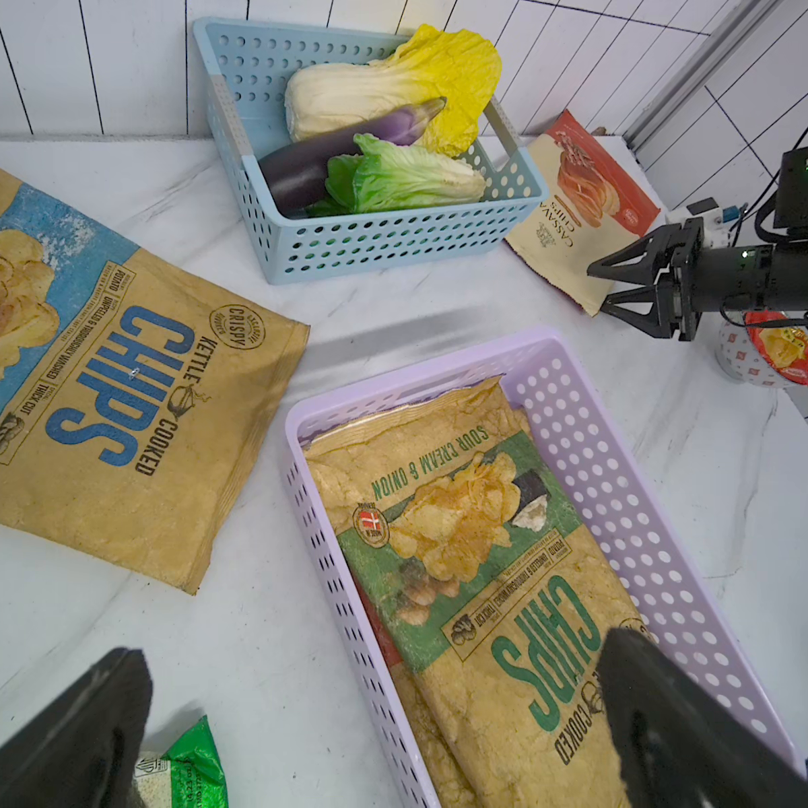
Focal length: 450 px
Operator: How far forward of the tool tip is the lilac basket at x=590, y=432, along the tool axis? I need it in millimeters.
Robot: 257
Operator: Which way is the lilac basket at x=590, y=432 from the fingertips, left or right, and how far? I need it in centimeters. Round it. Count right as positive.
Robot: 20
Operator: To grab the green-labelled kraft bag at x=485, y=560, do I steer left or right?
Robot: right
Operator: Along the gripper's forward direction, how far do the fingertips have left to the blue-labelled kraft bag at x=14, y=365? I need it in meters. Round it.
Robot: 0.21
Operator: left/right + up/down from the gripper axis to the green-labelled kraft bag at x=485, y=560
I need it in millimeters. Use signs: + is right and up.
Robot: 101, -155
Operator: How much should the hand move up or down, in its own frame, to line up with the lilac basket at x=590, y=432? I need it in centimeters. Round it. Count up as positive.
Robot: -10
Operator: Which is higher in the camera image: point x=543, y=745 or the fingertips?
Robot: the fingertips
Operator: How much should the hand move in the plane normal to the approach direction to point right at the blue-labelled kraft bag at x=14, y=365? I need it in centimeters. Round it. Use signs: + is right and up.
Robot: -21, -2
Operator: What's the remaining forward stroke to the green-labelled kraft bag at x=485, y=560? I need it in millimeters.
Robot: 185
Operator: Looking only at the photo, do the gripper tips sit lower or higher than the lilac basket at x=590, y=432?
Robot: lower
